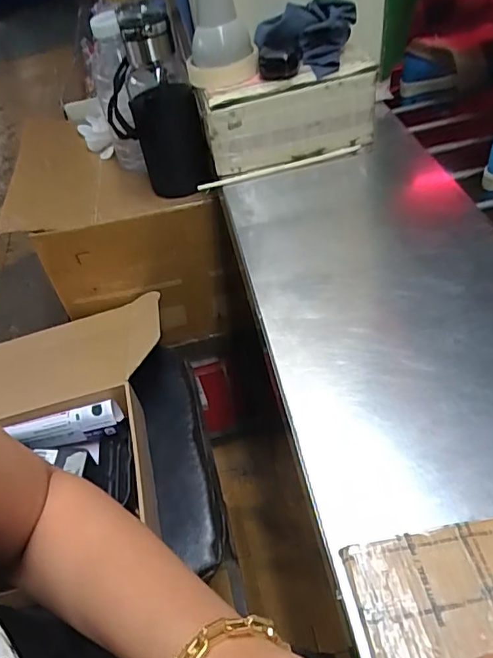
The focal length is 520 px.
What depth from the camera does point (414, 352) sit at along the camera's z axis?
16.52 inches

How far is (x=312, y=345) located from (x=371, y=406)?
0.253 ft

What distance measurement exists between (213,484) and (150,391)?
0.492ft

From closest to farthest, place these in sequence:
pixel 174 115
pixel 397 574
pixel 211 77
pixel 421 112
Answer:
pixel 397 574 → pixel 211 77 → pixel 174 115 → pixel 421 112

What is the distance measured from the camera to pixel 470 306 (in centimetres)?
44.8

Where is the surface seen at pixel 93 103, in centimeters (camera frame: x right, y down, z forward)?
(-28.4, -41.6, 96.0)

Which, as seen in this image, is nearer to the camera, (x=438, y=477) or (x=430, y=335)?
(x=438, y=477)

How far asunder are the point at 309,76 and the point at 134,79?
0.829ft

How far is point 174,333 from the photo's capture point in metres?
0.960

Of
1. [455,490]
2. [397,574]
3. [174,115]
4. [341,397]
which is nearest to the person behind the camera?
[397,574]

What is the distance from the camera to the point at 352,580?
0.304m

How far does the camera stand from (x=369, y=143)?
0.647 metres

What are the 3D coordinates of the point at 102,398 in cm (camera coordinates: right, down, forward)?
(-17.8, 8.7, 63.0)

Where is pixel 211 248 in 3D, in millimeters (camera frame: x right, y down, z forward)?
(-57, -126, 824)

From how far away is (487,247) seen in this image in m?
0.497

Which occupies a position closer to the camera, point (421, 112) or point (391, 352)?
point (391, 352)

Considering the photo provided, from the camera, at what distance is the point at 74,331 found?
33.21 inches

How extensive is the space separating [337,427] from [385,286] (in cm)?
15.2

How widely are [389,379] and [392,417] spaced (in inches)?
1.37

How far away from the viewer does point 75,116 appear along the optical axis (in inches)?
39.35

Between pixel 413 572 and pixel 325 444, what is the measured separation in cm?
9.9

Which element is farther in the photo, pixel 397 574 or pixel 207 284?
pixel 207 284

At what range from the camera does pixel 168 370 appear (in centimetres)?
70.8
